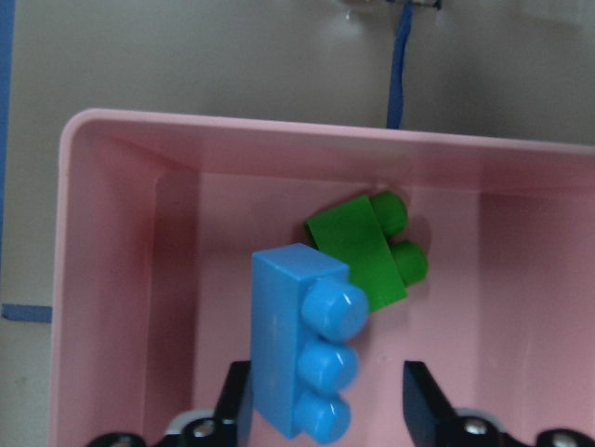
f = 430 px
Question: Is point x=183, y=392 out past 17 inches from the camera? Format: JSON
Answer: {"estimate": false}

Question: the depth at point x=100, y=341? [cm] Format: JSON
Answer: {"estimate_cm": 20.6}

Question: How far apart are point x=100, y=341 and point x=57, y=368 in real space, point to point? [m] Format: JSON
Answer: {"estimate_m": 0.040}

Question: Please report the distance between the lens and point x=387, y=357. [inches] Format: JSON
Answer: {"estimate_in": 11.8}

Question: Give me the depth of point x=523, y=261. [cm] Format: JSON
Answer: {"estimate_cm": 30.6}

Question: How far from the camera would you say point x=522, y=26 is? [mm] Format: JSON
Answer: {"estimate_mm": 314}

